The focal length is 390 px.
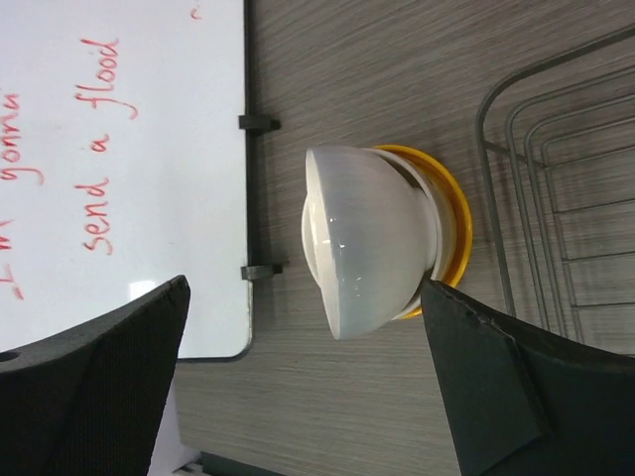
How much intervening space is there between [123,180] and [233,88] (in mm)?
140

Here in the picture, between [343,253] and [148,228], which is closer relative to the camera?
[343,253]

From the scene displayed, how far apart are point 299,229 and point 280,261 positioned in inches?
1.64

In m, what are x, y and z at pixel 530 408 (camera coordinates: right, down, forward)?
(0.043, 0.034, 0.078)

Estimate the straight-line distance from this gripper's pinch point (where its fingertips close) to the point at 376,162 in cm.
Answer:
9.5

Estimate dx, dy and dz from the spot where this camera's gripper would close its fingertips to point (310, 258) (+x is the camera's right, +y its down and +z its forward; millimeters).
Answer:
(-3, -4, 147)

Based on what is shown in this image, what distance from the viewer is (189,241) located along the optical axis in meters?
0.37

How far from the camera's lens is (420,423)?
32.6 centimetres

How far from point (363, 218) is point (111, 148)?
29.9 centimetres

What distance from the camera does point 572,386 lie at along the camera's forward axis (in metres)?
0.07

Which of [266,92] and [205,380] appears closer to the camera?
[266,92]

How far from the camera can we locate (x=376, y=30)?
326 millimetres

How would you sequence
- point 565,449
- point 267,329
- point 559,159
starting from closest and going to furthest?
1. point 565,449
2. point 559,159
3. point 267,329

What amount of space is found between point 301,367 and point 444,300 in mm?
296

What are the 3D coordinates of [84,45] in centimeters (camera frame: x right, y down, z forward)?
(-23.0, -19.2, 37.9)

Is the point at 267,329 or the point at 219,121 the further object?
the point at 267,329

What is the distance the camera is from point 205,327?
37.0cm

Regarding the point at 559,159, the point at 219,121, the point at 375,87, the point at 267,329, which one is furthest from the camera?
the point at 267,329

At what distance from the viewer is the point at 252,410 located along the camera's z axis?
43.9cm

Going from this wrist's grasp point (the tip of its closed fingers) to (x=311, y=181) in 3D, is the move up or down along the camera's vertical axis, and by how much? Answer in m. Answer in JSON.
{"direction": "up", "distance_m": 0.049}

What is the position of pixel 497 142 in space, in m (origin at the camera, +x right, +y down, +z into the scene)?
(0.129, -0.071, 0.279)

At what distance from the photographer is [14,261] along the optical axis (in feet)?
1.21

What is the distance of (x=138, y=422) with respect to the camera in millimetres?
105

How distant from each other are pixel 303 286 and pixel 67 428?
0.32 meters

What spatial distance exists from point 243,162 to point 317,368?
21.5cm

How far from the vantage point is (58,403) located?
7.1 centimetres

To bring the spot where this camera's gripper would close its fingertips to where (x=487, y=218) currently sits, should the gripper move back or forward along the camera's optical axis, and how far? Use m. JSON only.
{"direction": "forward", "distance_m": 0.137}
